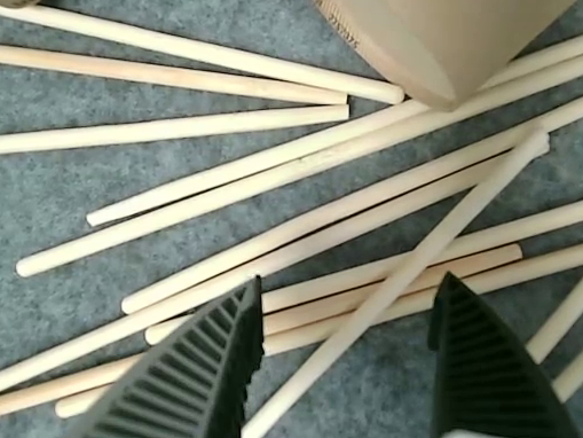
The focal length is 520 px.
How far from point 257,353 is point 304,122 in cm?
6.3

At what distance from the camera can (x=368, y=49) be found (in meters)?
0.137

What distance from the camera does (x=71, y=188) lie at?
0.153 metres

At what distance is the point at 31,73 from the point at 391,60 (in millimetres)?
104

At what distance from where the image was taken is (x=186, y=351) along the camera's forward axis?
0.102m

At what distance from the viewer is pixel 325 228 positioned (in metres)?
0.140

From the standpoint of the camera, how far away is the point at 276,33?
0.149m

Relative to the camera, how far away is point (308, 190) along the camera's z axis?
0.143 m

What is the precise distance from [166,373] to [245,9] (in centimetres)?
10.4

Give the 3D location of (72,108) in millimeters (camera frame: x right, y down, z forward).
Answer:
(-63, -32, 154)

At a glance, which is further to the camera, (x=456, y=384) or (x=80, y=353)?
(x=80, y=353)

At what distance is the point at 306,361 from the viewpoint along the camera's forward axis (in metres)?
0.135

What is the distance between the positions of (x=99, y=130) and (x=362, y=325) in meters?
0.091

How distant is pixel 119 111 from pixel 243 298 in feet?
0.230

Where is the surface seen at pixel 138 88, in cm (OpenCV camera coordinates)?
(-4.4, -3.7, 15.2)

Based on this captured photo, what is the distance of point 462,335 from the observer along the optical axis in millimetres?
103

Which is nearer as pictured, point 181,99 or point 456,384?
point 456,384

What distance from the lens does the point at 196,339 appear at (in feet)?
0.345

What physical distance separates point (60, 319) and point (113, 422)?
75 millimetres

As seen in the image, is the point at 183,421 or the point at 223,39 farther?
the point at 223,39

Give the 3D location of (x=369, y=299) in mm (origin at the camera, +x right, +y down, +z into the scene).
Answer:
(20, 21, 132)
